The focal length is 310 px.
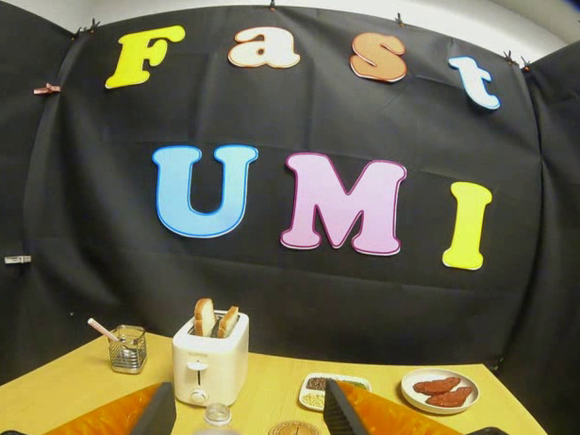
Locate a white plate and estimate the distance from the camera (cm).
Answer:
(439, 392), 51.5 cm

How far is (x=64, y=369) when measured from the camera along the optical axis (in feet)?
1.558

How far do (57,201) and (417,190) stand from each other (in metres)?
1.138

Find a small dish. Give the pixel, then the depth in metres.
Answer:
(317,396), 0.518 metres

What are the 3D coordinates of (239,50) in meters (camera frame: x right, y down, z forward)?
(-0.142, -0.632, 0.859)

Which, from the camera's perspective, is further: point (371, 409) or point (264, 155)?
point (264, 155)

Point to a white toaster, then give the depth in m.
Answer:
(209,367), 0.461 m

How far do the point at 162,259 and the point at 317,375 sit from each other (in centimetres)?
56.2

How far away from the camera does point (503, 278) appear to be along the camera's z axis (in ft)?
2.775

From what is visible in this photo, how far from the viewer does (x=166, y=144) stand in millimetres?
850

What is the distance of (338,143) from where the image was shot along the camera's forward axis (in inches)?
33.65

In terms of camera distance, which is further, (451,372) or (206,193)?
(206,193)

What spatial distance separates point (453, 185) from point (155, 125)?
3.042 feet

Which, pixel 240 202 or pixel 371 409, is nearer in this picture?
pixel 371 409

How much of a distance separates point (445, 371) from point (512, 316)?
0.482 metres

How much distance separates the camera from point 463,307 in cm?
83.8

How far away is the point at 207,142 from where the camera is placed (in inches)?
33.50

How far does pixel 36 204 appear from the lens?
78.0 centimetres

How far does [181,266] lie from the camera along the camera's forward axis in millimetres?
837

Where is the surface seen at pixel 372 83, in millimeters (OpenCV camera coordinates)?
(264, -485, 860)

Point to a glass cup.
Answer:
(128,349)
